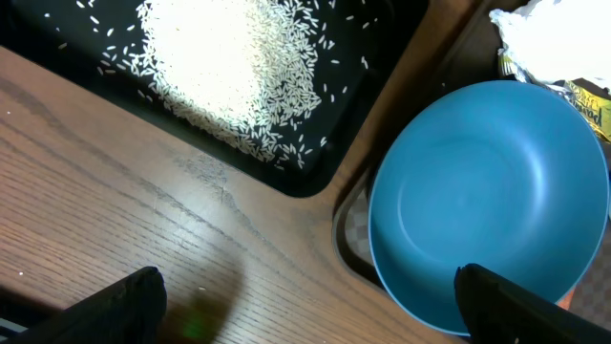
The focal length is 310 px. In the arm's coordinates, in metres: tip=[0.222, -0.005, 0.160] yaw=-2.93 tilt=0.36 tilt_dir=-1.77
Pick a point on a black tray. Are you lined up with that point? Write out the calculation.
Black tray: pixel (31, 36)
Spot straight below the gripper: (277, 191)
Gap right in the image: about -0.176 m
Gap up in the image: about 0.114 m
Image right, in the arm's axes = (cos(yaw), sin(yaw)) = (cos(-2.93), sin(-2.93)) = (-0.978, -0.210)
Image up, in the arm's axes = (-sin(yaw), cos(yaw)) = (0.210, -0.978)
Move = gap right * image right + gap up * image up = -0.176 * (-0.978, -0.210) + 0.114 * (0.210, -0.978) = (0.196, -0.075) m
New position = tip + move = (0.222, -0.005) + (0.196, -0.075) = (0.418, -0.080) m
Length of the move = sqrt(0.196^2 + (-0.075)^2) = 0.210 m
Lined up (within 0.02 m)? 0.210 >= 0.02, so no
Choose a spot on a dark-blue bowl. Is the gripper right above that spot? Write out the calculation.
Dark-blue bowl: pixel (491, 192)
Spot straight below the gripper: (277, 191)
Gap right in the image: about 0.197 m
Gap up in the image: about -0.007 m
Image right, in the arm's axes = (cos(yaw), sin(yaw)) = (cos(-2.93), sin(-2.93)) = (-0.978, -0.210)
Image up, in the arm's axes = (-sin(yaw), cos(yaw)) = (0.210, -0.978)
Move = gap right * image right + gap up * image up = 0.197 * (-0.978, -0.210) + (-0.007) * (0.210, -0.978) = (-0.194, -0.035) m
New position = tip + move = (0.222, -0.005) + (-0.194, -0.035) = (0.028, -0.040) m
Length of the move = sqrt((-0.194)^2 + (-0.035)^2) = 0.197 m
Lined up (within 0.02 m)? 0.197 >= 0.02, so no
